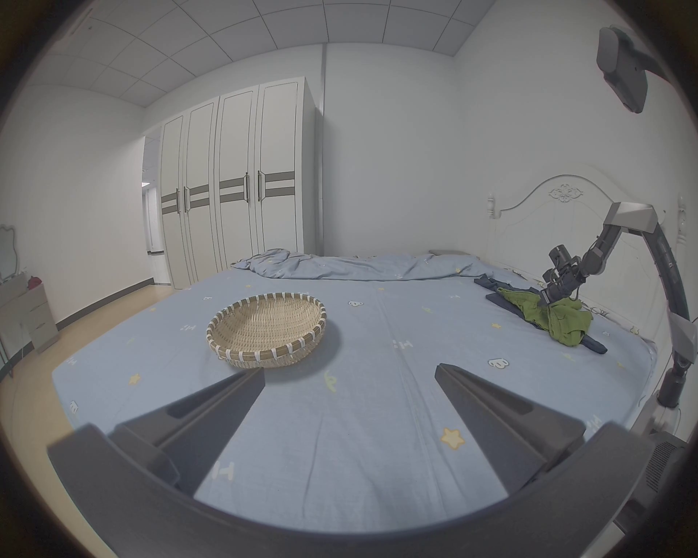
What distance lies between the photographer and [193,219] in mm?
1355

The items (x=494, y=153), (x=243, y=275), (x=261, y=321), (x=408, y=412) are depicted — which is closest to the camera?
(x=408, y=412)

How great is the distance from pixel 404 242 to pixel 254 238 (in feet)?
4.678

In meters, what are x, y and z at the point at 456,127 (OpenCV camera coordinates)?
(1.135, -1.613, 1.501)

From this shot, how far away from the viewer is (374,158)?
166.8 centimetres

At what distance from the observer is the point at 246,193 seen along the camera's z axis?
1.303 metres

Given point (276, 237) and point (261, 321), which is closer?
point (261, 321)

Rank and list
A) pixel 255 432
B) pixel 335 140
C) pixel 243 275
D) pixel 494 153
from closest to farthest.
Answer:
pixel 255 432 < pixel 243 275 < pixel 494 153 < pixel 335 140

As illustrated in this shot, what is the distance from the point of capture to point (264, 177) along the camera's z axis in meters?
1.276

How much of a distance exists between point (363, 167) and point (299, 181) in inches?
29.66

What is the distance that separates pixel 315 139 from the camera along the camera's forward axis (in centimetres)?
159.2

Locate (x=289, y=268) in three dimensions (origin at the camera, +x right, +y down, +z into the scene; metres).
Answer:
(-0.319, -0.054, 0.969)

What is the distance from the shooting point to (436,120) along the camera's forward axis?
1.495m

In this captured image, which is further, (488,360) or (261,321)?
(261,321)

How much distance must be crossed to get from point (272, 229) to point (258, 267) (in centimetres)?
51.1

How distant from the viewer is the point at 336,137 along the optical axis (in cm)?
161.0

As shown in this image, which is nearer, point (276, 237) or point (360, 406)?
point (360, 406)

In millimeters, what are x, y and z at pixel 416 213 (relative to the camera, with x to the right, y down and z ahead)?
(684, -674, 1810)

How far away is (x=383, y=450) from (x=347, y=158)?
2057 millimetres

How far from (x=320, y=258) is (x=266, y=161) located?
3.043 ft

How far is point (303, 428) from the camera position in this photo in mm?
224

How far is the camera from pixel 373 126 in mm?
1563

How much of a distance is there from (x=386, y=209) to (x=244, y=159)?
1369mm
